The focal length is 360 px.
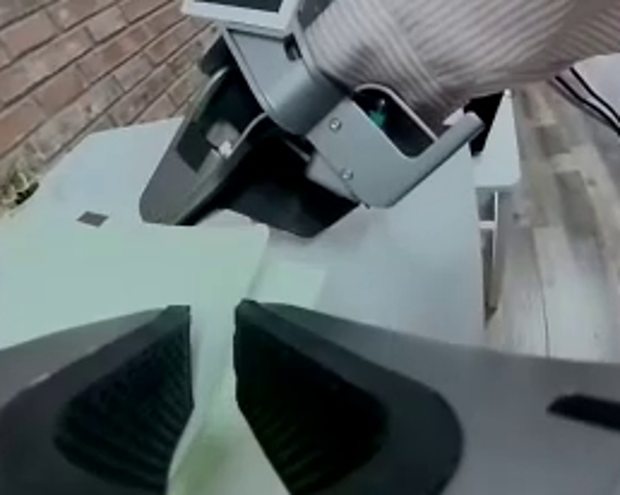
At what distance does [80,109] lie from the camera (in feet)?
1.76

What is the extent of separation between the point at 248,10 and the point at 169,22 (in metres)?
0.79

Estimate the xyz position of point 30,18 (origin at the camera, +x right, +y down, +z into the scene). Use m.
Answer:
(-0.466, -0.364, 0.401)

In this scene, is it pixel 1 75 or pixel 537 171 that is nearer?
pixel 1 75

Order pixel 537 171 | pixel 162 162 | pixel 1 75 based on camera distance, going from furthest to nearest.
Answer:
pixel 537 171 > pixel 1 75 > pixel 162 162

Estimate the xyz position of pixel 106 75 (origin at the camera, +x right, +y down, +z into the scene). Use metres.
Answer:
(-0.395, -0.324, 0.579)

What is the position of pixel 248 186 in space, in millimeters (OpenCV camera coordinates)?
(-36, -35, 214)

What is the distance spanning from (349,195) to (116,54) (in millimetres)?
686

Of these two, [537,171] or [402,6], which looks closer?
[402,6]

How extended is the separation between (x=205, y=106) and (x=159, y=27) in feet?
2.44

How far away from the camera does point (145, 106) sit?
2.250 feet

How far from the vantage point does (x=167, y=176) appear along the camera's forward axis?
18.5 cm

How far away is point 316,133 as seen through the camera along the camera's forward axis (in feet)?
0.52

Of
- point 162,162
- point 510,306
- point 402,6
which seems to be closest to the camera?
point 402,6

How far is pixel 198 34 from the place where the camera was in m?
0.83

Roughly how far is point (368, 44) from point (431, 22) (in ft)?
0.09

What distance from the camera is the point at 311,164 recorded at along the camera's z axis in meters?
0.17

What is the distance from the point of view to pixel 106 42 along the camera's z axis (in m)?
0.56

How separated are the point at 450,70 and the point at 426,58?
12mm

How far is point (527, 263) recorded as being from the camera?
949 millimetres

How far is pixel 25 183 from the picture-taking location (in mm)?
330

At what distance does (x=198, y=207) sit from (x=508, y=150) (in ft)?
2.13
